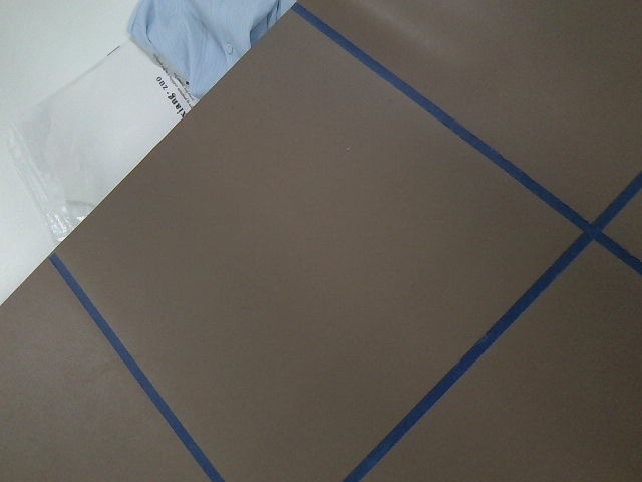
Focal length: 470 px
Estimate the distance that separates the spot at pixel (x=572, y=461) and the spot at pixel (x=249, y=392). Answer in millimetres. 285
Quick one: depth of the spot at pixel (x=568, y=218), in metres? 0.419
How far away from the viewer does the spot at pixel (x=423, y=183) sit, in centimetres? 45.5
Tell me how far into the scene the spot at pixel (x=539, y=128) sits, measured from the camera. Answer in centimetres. 44.2
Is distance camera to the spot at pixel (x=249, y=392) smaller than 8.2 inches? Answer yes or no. no
